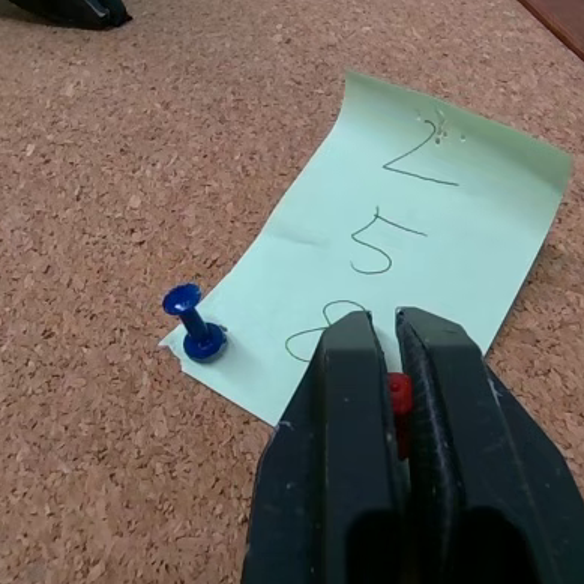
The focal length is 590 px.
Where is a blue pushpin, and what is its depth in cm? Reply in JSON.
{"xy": [195, 326], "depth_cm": 10.0}
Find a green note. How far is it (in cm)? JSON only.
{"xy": [409, 237], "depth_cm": 12.3}
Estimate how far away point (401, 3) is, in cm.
18.8
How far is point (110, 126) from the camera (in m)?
0.149
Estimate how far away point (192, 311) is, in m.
0.098
